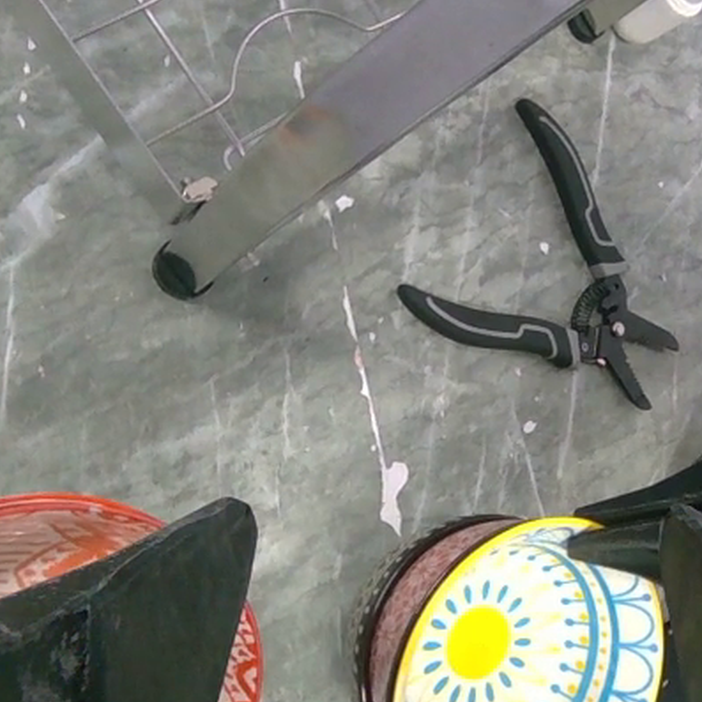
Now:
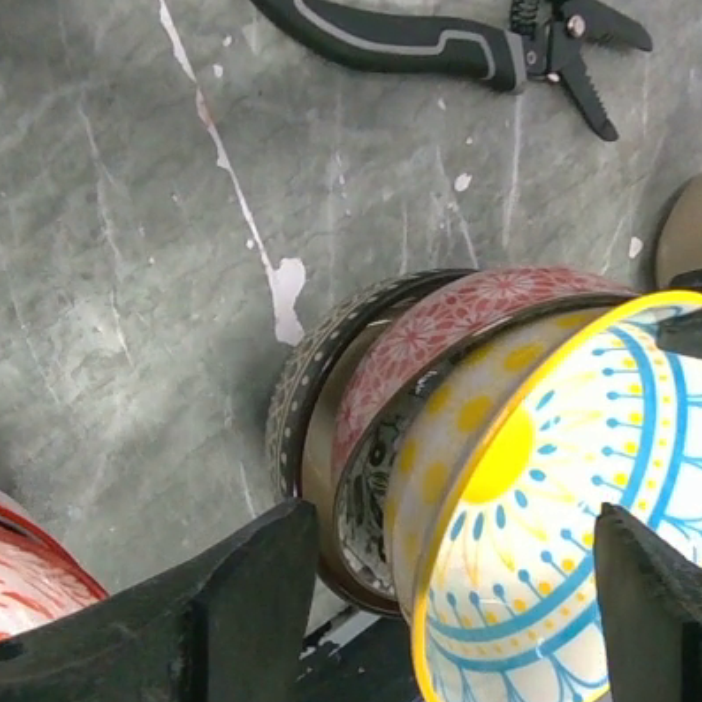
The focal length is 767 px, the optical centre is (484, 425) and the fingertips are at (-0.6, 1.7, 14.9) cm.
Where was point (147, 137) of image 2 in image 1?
[321, 371]
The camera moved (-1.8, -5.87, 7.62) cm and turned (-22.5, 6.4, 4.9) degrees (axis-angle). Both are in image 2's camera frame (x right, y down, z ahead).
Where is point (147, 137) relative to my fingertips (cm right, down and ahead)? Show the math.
Match in image 1: (321, 371)
Lens distortion: small
Corrected for the turn = (321, 371) rotated by (22.5, -6.4, -4.9) degrees = (185, 56)
Shift in y = 56 − 137 = -81 px
Pixels from centre = 56 − 425 = -369 px
Depth = (focal length × move down − pixels from centre × move ahead) / shift = (767 × (-5.87) − (-369) × 7.62) / (-81) = (-4502.29 − (-2811.78)) / (-81) = -1690.51 / (-81) = 20.9 cm
Right of the camera ≈ -9.3 cm
Down from the camera ≈ -8.0 cm
From the fingertips = (right, down, depth) − fingertips = (-9.3, -8.0, 20.9) − (-0.6, 1.7, 14.9) = (-8.7, -9.7, 6.0) cm
Between the fingers? no
